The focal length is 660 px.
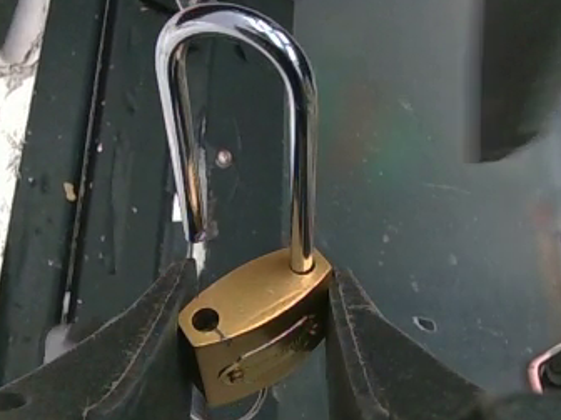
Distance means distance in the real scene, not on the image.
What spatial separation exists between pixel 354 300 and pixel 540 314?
509 millimetres

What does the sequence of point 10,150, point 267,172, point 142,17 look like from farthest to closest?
point 267,172 → point 142,17 → point 10,150

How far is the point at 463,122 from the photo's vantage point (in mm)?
568

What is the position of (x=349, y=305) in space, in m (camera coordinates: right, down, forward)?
(0.012, 0.017, 0.115)

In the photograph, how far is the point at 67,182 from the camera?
12.94 inches

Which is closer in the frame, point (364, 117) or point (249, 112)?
point (249, 112)

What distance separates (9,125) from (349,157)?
23.2 cm

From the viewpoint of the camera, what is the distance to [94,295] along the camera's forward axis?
1.058ft

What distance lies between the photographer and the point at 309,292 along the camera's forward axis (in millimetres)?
120

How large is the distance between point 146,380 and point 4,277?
0.787 feet

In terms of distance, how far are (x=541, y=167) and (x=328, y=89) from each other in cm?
28.6

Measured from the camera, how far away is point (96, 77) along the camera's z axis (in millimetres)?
354

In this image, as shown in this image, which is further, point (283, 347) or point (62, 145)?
point (62, 145)

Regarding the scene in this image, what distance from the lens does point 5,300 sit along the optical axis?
297 mm

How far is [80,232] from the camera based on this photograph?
327 millimetres

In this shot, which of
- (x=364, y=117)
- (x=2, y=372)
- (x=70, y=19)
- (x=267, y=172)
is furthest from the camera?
(x=364, y=117)

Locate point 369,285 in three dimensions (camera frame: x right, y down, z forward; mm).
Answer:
(61, 51, 445)

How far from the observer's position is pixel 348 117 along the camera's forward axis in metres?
0.470

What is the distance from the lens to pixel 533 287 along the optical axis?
0.576m

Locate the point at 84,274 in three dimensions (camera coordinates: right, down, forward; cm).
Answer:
(-9.6, 3.1, 32.2)

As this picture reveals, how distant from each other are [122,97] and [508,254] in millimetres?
364

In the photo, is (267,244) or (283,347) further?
(267,244)
